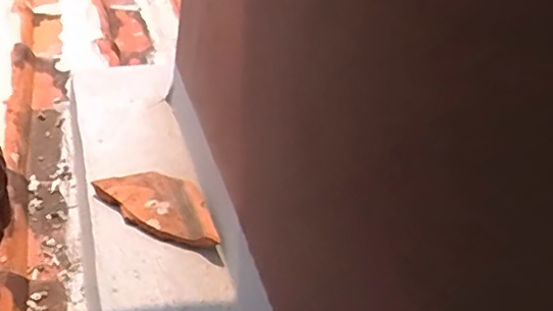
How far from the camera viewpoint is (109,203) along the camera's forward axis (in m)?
0.758

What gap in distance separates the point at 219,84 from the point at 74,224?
348 millimetres

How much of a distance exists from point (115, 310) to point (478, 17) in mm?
474

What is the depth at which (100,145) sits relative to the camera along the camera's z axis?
34.45 inches

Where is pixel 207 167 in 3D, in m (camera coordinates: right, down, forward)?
(-0.090, 0.016, 0.753)

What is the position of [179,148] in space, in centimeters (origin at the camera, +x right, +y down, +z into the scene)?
(-15.0, -1.0, 89.5)

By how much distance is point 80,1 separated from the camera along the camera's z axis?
1473 millimetres

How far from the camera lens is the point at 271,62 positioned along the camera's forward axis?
0.523 meters

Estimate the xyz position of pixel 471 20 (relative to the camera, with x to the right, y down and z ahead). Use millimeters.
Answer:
(85, -60, 301)

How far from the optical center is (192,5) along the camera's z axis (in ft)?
2.543

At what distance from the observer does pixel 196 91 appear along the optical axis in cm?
79.5

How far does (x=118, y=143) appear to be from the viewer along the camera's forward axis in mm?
884

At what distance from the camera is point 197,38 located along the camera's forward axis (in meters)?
0.762

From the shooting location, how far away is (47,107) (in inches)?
44.56

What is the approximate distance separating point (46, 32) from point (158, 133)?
64.5cm
